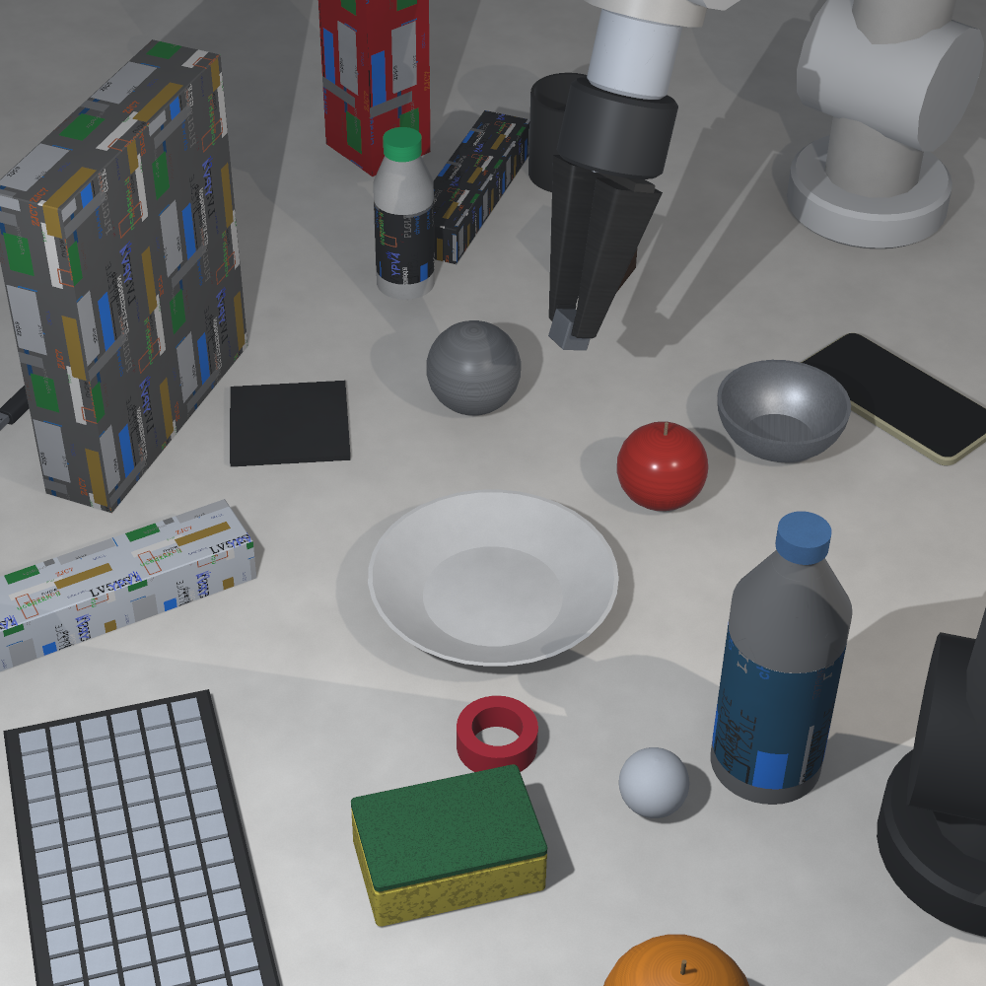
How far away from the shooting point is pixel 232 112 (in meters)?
1.759

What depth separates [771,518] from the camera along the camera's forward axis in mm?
1359

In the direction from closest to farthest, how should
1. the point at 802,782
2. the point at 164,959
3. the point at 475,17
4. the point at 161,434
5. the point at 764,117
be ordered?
the point at 164,959 → the point at 802,782 → the point at 161,434 → the point at 764,117 → the point at 475,17

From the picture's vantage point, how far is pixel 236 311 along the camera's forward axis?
1.461 meters

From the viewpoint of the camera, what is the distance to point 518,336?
1513mm

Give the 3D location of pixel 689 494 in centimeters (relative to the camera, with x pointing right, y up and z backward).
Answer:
(13.8, -0.1, -133.5)

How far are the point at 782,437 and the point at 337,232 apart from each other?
1.445 feet

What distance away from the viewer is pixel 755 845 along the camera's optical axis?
1.144 meters

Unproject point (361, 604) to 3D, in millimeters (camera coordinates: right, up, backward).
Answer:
(-90, -76, -1290)

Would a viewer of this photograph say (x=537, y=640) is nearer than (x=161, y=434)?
Yes

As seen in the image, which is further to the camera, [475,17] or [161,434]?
[475,17]

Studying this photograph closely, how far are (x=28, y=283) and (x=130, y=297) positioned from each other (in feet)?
0.269

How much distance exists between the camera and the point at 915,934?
109.8 centimetres

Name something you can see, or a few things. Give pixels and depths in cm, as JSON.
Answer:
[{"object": "sponge", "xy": [448, 844], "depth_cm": 109.2}, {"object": "phone", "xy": [903, 399], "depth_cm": 144.7}]

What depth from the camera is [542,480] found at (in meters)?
1.386

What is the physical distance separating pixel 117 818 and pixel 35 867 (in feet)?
0.181

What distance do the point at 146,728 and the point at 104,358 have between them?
0.856 ft

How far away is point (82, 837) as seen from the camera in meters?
1.121
